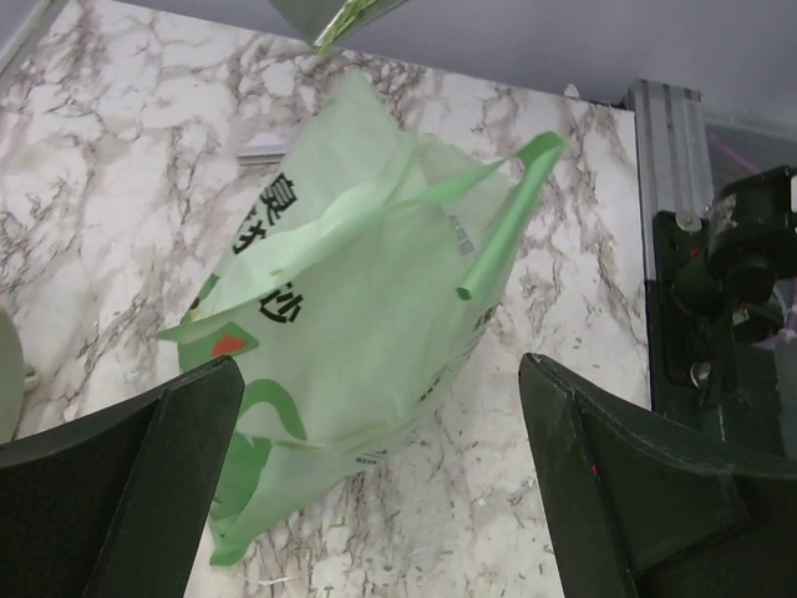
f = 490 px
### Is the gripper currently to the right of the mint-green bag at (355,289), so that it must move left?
yes

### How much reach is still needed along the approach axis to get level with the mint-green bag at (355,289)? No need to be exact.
3 in

